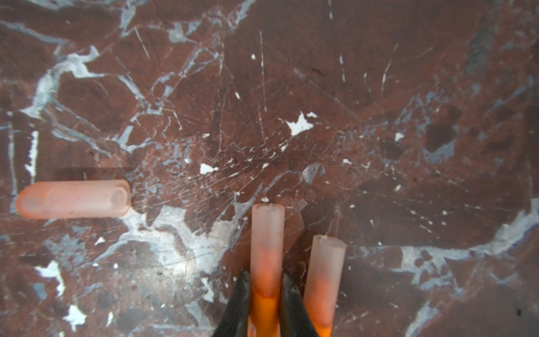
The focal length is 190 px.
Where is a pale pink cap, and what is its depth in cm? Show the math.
Pixel: (94, 198)
Endpoints: (72, 181), (73, 217)
Size in the image = sqrt((73 - 72)**2 + (217 - 181)**2) = 36 px
Real size ~ 1.4 cm
Distance from the camera = focal length * real size / size in the image = 190 * 1.4 / 36 = 7.4 cm
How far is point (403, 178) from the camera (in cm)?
9.9
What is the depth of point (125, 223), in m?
0.092
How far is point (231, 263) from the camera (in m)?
0.096
